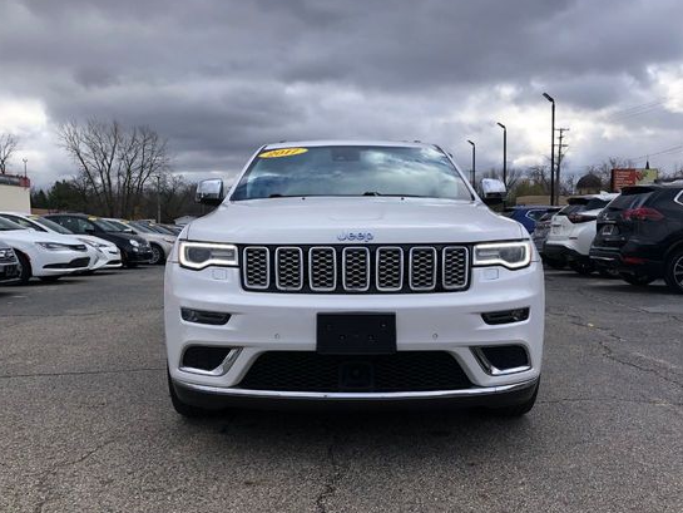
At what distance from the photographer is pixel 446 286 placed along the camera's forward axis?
10.4 ft

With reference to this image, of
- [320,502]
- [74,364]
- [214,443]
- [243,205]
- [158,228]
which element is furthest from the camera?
[158,228]

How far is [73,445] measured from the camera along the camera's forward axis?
350 centimetres

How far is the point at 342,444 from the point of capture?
3488 millimetres

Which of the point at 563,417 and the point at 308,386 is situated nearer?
the point at 308,386

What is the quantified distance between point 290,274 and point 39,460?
160 centimetres

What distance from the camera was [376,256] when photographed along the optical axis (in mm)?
3145

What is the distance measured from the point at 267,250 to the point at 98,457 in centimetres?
139

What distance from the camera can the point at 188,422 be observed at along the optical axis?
384cm

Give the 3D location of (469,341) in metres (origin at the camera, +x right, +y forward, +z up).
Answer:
(0.60, 3.05, -0.40)

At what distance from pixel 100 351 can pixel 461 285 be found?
402 cm

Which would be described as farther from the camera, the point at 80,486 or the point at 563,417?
the point at 563,417

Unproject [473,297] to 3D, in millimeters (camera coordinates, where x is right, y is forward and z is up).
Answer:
(632, 3106, -198)

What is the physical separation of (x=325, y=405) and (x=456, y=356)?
0.66m

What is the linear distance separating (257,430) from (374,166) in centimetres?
219

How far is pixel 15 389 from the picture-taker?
15.3ft

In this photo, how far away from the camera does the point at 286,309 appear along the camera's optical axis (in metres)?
3.03

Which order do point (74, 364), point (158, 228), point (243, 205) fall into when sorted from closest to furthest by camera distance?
1. point (243, 205)
2. point (74, 364)
3. point (158, 228)

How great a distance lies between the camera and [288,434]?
11.9ft

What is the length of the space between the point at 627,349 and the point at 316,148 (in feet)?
11.3

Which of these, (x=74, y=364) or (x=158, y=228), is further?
(x=158, y=228)

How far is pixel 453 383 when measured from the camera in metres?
3.10

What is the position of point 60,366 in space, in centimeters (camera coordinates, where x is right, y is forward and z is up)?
(-231, 535, -91)
